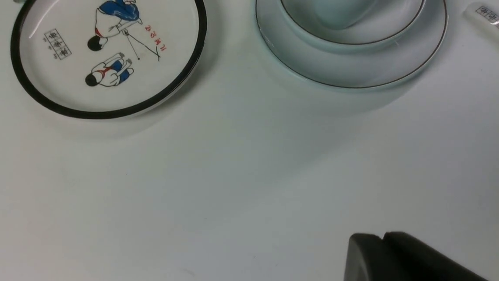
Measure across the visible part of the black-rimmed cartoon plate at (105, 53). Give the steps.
Physical size ≈ 18.2 cm
Edge pixels: (11, 59), (198, 59)
Size in pixels = 198 − 11 = 187 px
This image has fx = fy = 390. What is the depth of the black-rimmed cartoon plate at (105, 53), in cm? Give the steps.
Depth = focal length × physical size / size in pixels = 390 × 18.2 / 187 = 38.0 cm
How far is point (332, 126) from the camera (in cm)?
35.9
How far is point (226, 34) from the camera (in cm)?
40.1
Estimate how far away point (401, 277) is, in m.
0.093
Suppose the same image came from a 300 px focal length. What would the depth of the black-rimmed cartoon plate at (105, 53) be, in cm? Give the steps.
Depth = focal length × physical size / size in pixels = 300 × 18.2 / 187 = 29.2 cm
